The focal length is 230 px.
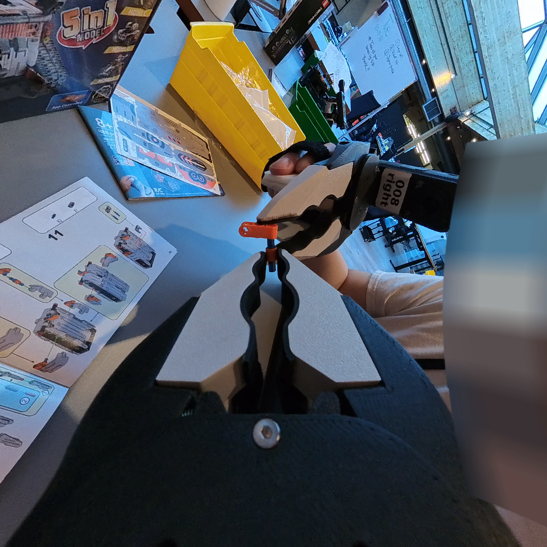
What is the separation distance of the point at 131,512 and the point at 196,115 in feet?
1.834

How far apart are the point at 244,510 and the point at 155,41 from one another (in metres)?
0.670

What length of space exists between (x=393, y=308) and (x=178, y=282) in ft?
1.148

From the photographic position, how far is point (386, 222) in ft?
12.670

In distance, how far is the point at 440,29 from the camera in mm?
4690

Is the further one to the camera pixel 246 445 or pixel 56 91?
pixel 56 91

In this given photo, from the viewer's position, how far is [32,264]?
7.85 inches

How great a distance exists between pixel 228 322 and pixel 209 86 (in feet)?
1.626

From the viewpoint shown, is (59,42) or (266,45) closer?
(59,42)

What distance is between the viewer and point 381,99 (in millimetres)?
3124

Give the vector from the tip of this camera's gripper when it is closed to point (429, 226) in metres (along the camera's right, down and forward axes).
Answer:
(0.143, -0.028, 0.057)

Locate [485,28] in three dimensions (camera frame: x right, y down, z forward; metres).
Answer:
(3.876, -4.493, 4.206)

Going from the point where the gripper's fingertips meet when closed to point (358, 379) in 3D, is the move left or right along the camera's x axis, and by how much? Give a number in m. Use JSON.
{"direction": "right", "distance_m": 0.025}

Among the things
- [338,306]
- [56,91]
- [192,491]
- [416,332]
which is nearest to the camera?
[192,491]

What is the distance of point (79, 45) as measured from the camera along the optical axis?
208mm

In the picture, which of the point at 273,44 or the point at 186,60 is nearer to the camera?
the point at 186,60

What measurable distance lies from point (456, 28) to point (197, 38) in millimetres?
7266

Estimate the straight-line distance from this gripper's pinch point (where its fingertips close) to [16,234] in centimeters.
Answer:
22.9

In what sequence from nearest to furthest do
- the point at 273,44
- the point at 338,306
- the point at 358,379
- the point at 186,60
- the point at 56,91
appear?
the point at 358,379
the point at 338,306
the point at 56,91
the point at 186,60
the point at 273,44

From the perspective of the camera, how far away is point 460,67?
4.960m

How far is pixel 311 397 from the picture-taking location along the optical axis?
7.2cm

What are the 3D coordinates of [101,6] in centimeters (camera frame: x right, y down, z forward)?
(-14.4, -22.4, 19.2)

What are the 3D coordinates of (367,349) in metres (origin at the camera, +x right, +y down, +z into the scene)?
(0.030, 0.024, 0.073)

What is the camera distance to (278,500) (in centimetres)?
4.1

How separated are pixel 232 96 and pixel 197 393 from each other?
504 mm

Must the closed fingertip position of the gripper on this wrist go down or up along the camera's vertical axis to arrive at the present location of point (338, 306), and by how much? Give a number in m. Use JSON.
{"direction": "down", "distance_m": 0.027}

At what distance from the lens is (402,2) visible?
15.520 feet
